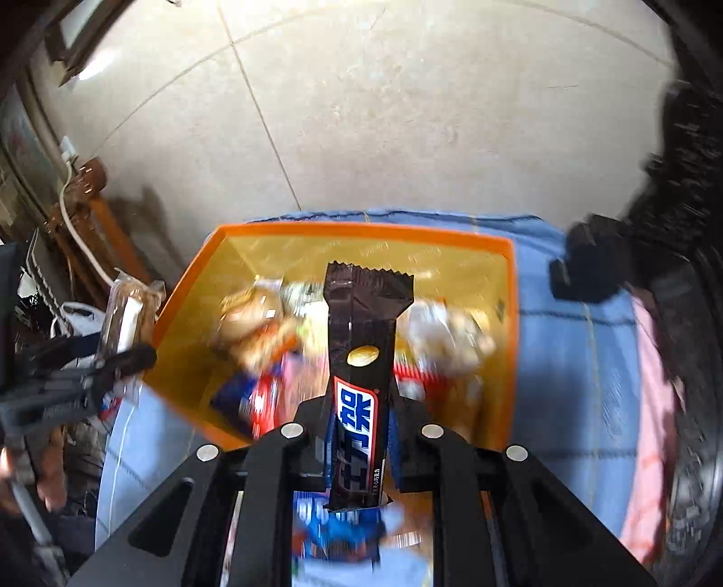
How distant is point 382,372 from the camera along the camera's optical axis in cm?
8.7

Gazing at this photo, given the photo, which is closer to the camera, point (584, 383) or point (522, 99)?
point (522, 99)

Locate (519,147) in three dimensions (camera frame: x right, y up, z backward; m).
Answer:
(0.178, 0.181, -0.240)

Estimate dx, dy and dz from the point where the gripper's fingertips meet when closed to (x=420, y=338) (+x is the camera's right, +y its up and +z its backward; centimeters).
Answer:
(4.1, 1.3, -7.2)

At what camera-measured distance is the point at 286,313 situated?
307 mm

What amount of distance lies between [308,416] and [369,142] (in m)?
0.316

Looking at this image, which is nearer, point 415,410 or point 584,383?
point 415,410

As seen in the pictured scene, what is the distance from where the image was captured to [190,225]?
0.521 metres

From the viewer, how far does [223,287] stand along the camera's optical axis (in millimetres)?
338

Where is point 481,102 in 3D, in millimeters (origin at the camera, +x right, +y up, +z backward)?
(123, 214, -212)

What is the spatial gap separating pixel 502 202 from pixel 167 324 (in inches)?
17.06

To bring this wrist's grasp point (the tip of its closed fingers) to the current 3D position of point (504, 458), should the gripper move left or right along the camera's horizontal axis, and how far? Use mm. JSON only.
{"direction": "right", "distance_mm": 37}

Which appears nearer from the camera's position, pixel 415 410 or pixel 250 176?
pixel 415 410

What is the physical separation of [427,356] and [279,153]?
0.328m

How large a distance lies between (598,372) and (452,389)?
8.22 inches

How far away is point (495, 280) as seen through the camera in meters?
0.255

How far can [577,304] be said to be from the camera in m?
0.283

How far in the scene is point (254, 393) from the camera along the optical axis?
0.229 metres

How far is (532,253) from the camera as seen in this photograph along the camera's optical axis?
32.8 cm

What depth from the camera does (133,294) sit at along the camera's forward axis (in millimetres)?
147

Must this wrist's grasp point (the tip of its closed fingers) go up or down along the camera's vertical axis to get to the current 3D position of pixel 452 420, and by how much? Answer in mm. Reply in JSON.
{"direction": "down", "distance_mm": 50}

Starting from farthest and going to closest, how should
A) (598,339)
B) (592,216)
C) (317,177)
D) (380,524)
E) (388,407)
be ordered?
(317,177)
(598,339)
(592,216)
(380,524)
(388,407)

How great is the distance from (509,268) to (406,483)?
19.8 cm

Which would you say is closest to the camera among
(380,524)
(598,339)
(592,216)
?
(380,524)

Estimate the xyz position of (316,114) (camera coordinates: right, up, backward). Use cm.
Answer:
(-5.6, 23.1, -27.4)

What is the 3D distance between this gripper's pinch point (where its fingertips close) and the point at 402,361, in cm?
8.6

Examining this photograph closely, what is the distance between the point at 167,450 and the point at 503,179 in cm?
56.9
